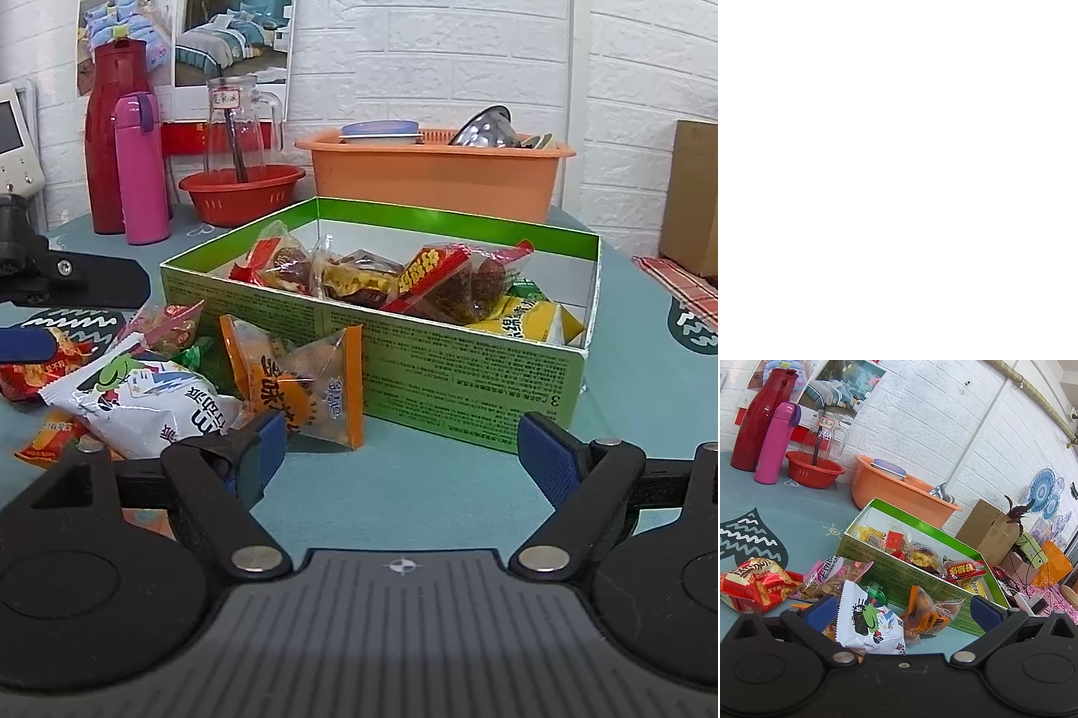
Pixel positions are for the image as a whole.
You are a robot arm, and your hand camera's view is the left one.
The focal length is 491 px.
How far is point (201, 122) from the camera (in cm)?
67.9
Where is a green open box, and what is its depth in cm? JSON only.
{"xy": [441, 377], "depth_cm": 24.1}
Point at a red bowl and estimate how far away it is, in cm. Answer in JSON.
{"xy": [241, 187], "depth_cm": 57.9}
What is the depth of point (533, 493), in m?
0.22
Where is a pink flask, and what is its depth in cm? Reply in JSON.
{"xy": [140, 167], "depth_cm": 52.7}
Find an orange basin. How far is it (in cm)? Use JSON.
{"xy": [434, 174], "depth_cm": 49.8}
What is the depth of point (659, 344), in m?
0.35
